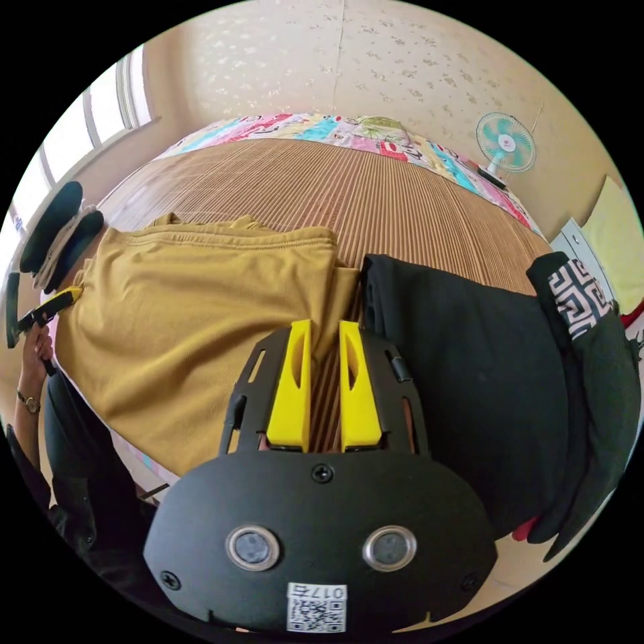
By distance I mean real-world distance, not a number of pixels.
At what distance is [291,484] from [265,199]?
0.404 meters

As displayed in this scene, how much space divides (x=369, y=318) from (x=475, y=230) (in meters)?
0.429

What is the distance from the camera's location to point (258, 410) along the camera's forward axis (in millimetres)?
68

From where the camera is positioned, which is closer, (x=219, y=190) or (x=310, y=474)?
(x=310, y=474)

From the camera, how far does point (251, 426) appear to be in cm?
6.2

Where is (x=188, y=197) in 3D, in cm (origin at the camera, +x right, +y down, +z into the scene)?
(-31.3, -30.8, 31.0)

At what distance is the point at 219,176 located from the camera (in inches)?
13.83

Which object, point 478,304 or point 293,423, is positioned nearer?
point 293,423

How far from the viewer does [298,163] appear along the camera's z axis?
1.268ft

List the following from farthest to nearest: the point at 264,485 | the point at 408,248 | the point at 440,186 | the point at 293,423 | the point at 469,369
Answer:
1. the point at 440,186
2. the point at 408,248
3. the point at 469,369
4. the point at 293,423
5. the point at 264,485

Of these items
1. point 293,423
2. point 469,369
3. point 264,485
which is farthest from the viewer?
point 469,369

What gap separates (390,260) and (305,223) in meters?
0.168

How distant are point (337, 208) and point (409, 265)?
0.667 ft

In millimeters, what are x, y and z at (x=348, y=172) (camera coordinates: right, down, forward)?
(67, -395, 377)

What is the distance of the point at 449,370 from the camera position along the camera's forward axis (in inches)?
5.58

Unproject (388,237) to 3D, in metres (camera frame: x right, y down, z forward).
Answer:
(0.109, -0.150, 0.278)

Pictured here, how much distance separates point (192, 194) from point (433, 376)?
0.566 meters

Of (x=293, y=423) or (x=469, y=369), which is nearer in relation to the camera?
(x=293, y=423)

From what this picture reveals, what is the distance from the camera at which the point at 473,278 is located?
10.34 inches

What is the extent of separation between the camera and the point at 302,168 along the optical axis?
0.373m

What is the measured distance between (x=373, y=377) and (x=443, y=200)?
55.0 centimetres

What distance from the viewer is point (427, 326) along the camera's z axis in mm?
156

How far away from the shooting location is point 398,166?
440 millimetres
